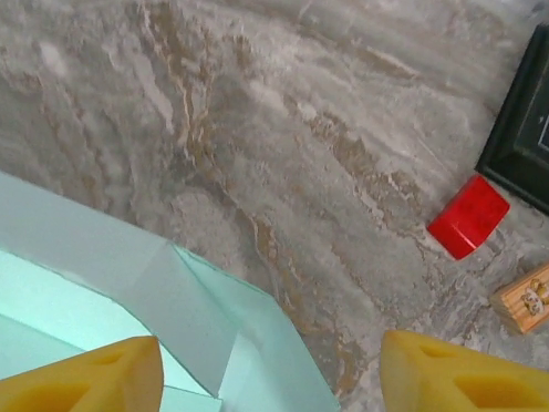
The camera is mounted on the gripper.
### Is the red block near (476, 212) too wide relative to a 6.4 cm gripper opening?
Nope.

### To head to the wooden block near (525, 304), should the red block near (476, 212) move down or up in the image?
Down.

